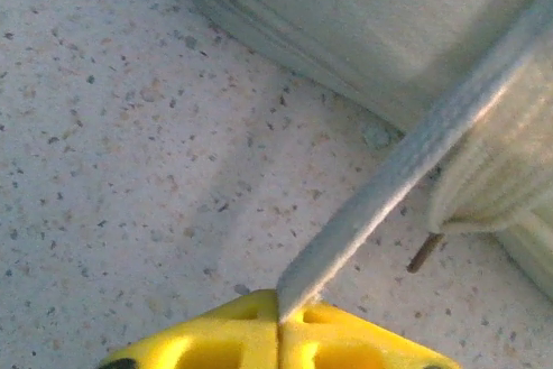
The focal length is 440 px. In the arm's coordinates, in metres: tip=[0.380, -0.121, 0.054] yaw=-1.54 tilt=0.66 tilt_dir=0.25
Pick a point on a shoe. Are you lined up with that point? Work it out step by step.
Shoe: pixel (356, 20)
Going straight down, the gripper lands at: (305, 293)
Gap right in the picture ≈ 0.018 m
Gap up in the picture ≈ 0.064 m
Picture right, in the arm's axes = (cos(yaw), sin(yaw)) = (cos(-1.54), sin(-1.54)) = (0.031, -1.000)
Picture up, in the arm's axes = (-sin(yaw), cos(yaw)) = (1.000, 0.031)
Move = gap right * picture right + gap up * picture up = 0.018 * (0.031, -1.000) + 0.064 * (1.000, 0.031) = (0.065, -0.016) m
Goal = tip + move = (0.380, -0.121) + (0.065, -0.016) = (0.445, -0.137) m
Length of the move = sqrt(0.065^2 + (-0.016)^2) = 0.067 m
Lined up (within 0.02 m)? 0.067 >= 0.02, so no
